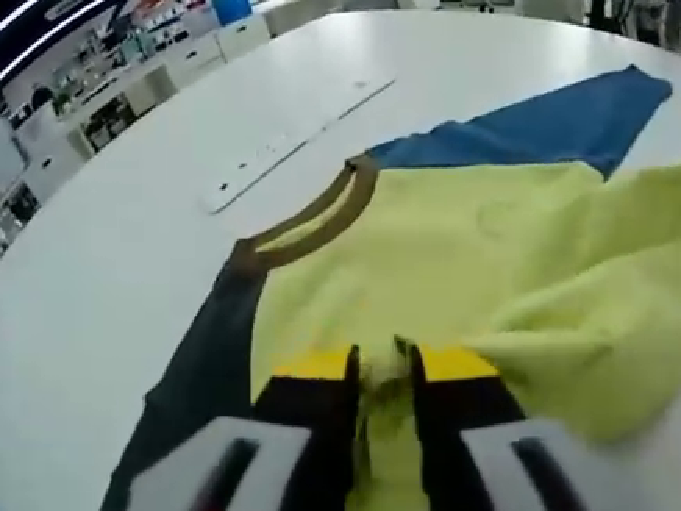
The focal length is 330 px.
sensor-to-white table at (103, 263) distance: 32.3 centimeters
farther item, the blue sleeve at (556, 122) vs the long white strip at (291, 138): The long white strip
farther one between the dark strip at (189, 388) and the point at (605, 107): The point at (605, 107)
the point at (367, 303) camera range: 19.8 centimeters
